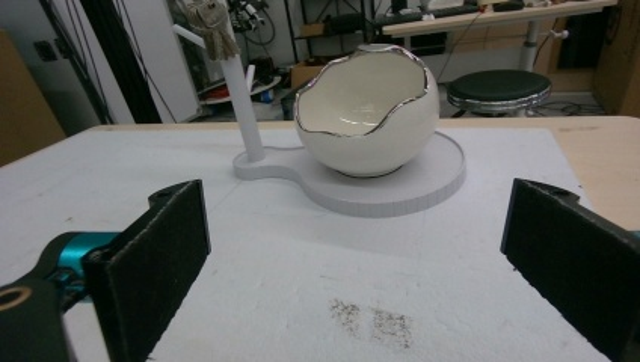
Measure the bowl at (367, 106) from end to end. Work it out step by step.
Real span ≈ 12.6 cm
Endpoints: (317, 160), (421, 62)
Apparent span = √((421 − 317)² + (160 − 62)²) = 143 px
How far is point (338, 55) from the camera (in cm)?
308.1
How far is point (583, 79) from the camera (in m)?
2.107
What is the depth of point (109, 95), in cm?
169.3
